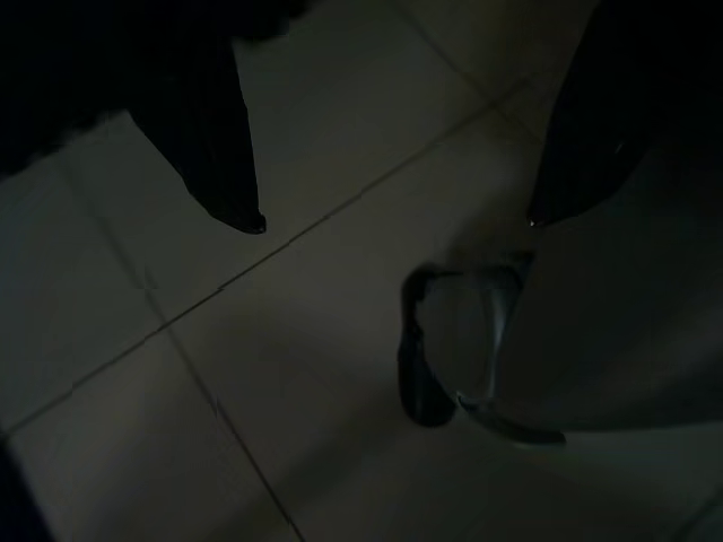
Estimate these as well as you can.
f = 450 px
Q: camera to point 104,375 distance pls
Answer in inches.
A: 22.1 inches
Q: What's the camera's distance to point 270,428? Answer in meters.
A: 0.548 meters
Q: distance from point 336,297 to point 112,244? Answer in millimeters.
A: 315 millimeters
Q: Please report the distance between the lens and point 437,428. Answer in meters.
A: 0.549 meters
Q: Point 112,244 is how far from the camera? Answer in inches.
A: 23.9 inches
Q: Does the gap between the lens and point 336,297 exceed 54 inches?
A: no
